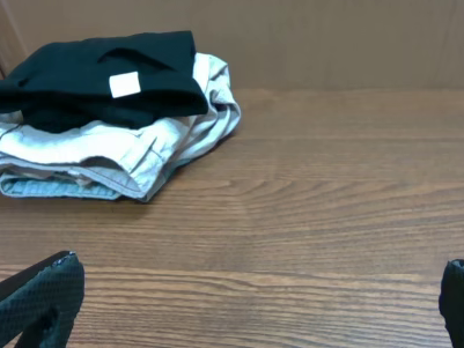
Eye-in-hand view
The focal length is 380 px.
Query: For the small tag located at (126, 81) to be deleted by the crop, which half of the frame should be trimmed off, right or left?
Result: left
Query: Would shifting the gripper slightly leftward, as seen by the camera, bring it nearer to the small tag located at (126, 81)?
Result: yes
